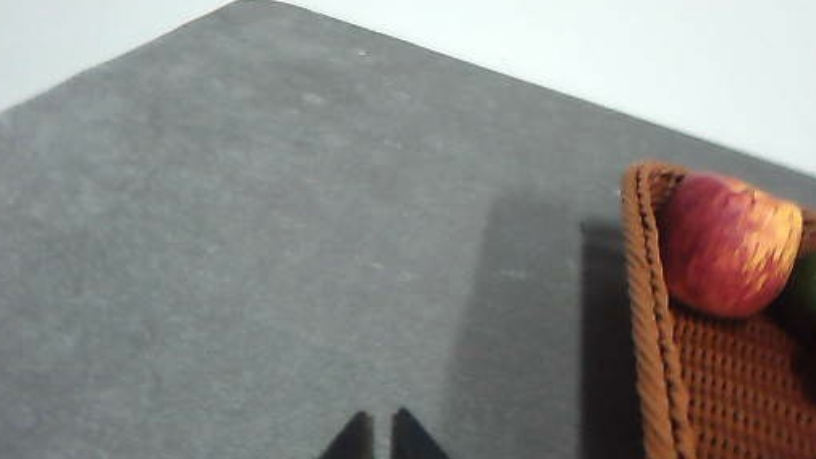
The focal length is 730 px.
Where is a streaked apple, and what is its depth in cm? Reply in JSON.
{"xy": [729, 235], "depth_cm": 36.5}
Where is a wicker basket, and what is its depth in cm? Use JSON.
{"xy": [732, 425], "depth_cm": 32.7}
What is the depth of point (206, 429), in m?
0.26
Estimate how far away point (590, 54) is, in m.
0.69
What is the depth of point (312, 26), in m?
0.69
